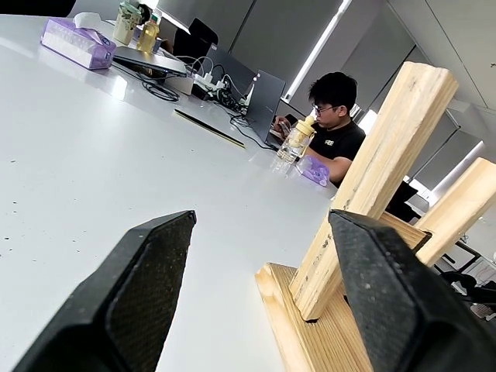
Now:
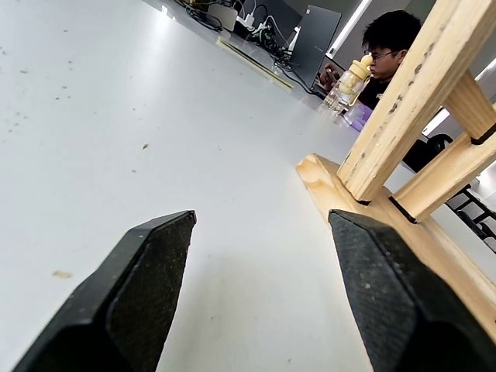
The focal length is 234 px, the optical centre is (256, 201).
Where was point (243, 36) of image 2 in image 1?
[201, 97]
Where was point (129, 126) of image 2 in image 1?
[67, 266]
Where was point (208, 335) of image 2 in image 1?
out of view
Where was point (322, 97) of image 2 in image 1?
[276, 149]
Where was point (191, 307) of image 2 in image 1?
out of view
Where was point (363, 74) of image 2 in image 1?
[307, 131]
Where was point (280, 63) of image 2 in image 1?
[236, 119]
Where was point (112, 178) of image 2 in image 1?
hidden
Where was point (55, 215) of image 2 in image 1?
out of view
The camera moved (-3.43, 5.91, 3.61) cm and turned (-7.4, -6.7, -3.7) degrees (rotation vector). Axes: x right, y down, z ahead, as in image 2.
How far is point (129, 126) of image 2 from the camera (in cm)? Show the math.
Same point in image 1: (67, 266)
Lens distortion: small
With the camera's turn undone = (67, 266) rotated by (7.4, 6.7, 3.7) degrees = (110, 220)
Disparity in y = 220 - 126 = 94 px
Pixels from centre = 220 - 201 = 19 px
Depth = (focal length * move down - pixels from centre * move ahead) / disparity = (234 * 5.91 - 19 * 3.61) / 94 = (1382.94 - 68.59) / 94 = 1314.35 / 94 = 14.0 cm
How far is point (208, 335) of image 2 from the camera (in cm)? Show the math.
Same point in image 1: out of view, so can't triangulate
Estimated depth ≈ 8.3 cm
